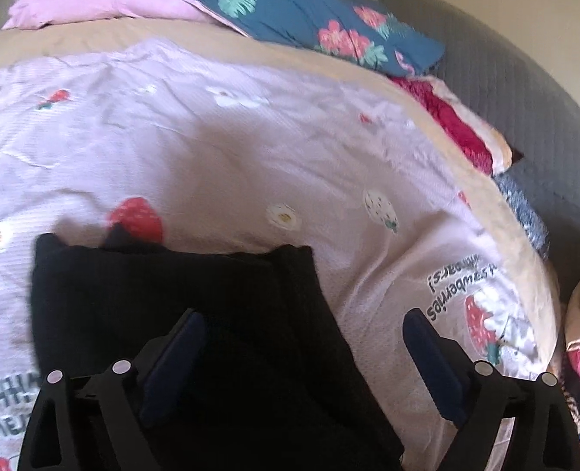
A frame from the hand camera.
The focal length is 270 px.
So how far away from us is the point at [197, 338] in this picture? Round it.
~4 inches.
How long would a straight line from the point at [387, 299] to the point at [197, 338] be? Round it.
~9 inches.
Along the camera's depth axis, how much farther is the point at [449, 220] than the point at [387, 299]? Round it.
~5 inches.
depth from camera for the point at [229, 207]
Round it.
~10 inches.
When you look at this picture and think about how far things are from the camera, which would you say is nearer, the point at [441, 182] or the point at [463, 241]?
The point at [463, 241].
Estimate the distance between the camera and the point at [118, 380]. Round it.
~2 inches.
